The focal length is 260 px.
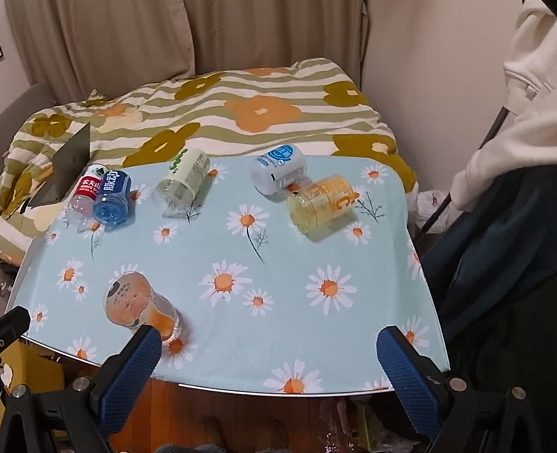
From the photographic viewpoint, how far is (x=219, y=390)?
0.765 feet

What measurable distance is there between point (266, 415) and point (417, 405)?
3.151 feet

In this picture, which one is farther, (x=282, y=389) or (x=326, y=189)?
(x=326, y=189)

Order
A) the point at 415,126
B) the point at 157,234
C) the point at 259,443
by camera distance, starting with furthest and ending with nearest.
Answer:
1. the point at 415,126
2. the point at 259,443
3. the point at 157,234

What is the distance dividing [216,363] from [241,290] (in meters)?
0.10

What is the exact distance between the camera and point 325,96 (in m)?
1.00

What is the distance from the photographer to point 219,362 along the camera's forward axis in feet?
0.84

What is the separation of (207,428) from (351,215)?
89.1 cm

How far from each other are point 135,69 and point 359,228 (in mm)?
1641

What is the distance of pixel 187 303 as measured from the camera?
30.3cm

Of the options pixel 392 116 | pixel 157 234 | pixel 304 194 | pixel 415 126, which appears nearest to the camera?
pixel 304 194

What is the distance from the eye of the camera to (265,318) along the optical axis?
0.955ft

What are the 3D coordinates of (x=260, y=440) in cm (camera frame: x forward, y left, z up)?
(67.7, 5.5, -75.2)

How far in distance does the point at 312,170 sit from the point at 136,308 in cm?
35.6

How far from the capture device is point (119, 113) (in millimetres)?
1030

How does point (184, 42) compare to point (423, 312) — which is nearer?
point (423, 312)

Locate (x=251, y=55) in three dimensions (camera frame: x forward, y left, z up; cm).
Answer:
(129.7, 14.7, 104.1)

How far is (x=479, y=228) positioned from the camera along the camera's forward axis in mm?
237

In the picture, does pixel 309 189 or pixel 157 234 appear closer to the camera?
pixel 309 189

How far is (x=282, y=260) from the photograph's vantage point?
339mm

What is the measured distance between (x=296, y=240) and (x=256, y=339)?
0.15 m

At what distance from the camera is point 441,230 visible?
71.4cm

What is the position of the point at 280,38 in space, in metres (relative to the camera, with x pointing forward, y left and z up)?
(1.235, -0.026, 1.126)
